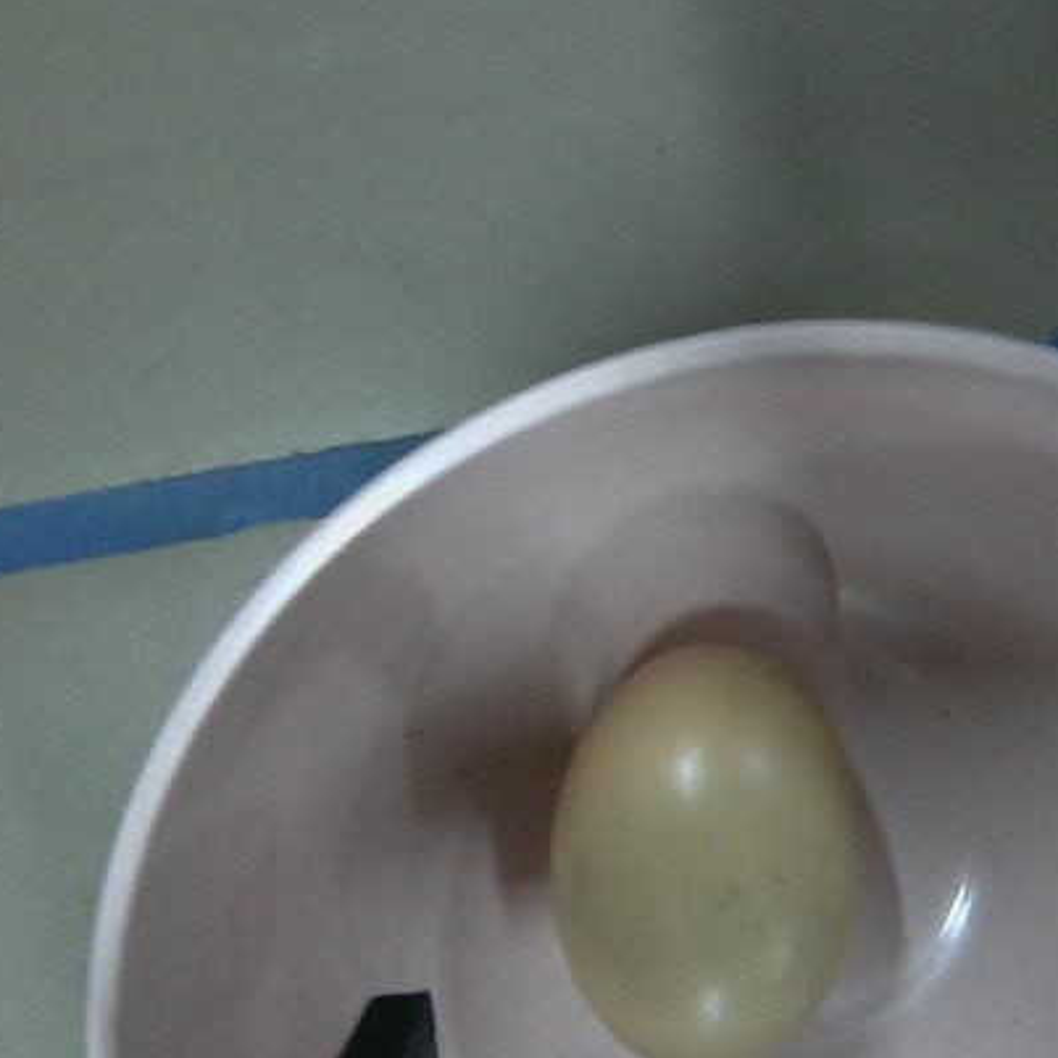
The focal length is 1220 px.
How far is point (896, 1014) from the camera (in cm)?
18.8
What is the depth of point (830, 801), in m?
0.159
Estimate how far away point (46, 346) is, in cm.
17.9
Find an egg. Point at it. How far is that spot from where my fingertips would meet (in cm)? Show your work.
Where the fingertips would meet: pixel (799, 1021), depth: about 16.0 cm
Egg: pixel (706, 830), depth: about 15.5 cm
Ahead = object depth - fingertip depth = 15.5 - 16.0 = -0.5 cm
Right of the fingertips: about -1.2 cm
Down from the fingertips: about -2.6 cm
Distance = sqrt(ahead^2 + right^2 + down^2) = sqrt((-0.5)^2 + (-1.2)^2 + (-2.6)^2) = 2.9 cm
